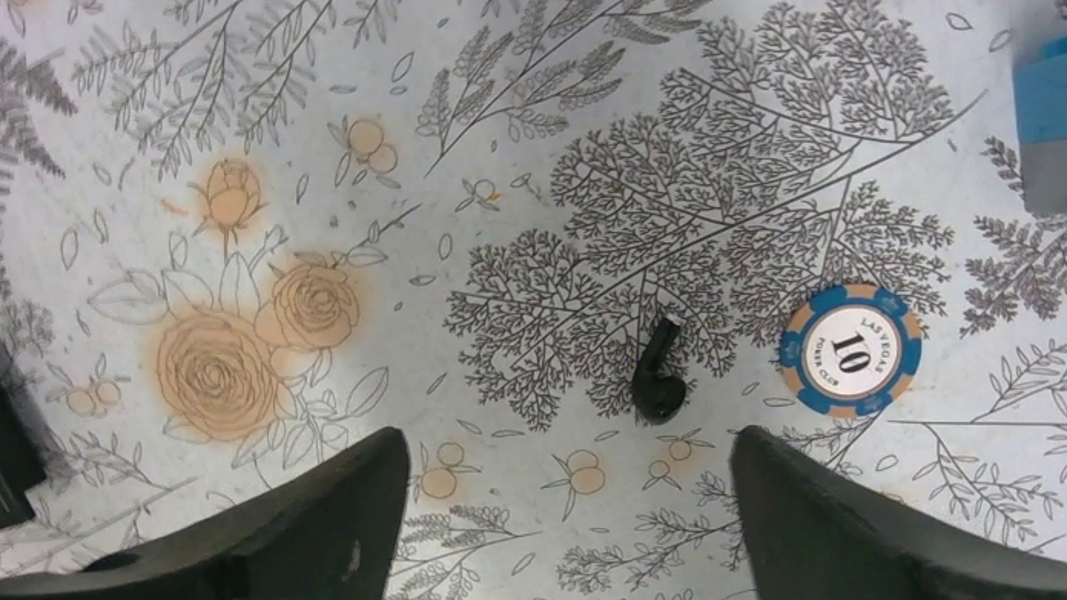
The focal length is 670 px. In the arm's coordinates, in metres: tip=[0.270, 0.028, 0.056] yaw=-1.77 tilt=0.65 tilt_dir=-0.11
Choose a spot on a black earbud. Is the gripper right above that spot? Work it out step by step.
Black earbud: pixel (659, 390)
Going straight down, the gripper lands at: (583, 380)
Offset right in the picture ≈ 0.023 m
Offset up in the picture ≈ -0.002 m
Picture right, in the arm's axes = (cos(yaw), sin(yaw)) = (cos(-1.77), sin(-1.77)) = (-0.198, -0.980)
Picture up, in the arm's axes = (-sin(yaw), cos(yaw)) = (0.980, -0.198)
Move = offset right × picture right + offset up × picture up = 0.023 × (-0.198, -0.980) + (-0.002) × (0.980, -0.198) = (-0.007, -0.022) m
Target = tip + move = (0.270, 0.028) + (-0.007, -0.022) = (0.263, 0.006) m
Distance to move = √((-0.007)² + (-0.022)²) = 0.023 m
Lined up (within 0.02 m)? 0.023 ≥ 0.02, so no
